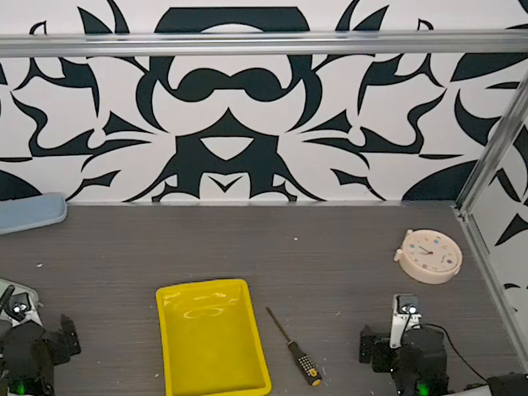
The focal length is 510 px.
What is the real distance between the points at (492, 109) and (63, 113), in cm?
91.3
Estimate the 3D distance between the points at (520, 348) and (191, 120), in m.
0.836
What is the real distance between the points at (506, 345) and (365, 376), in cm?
32.1
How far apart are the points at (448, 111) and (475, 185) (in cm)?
21.8
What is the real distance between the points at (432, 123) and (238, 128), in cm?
42.3
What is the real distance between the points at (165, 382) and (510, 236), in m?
0.822
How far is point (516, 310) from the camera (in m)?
1.094
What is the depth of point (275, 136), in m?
1.144
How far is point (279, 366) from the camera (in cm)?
97.1
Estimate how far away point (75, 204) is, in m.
1.252
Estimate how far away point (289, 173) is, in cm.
121.9
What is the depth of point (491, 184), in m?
1.194
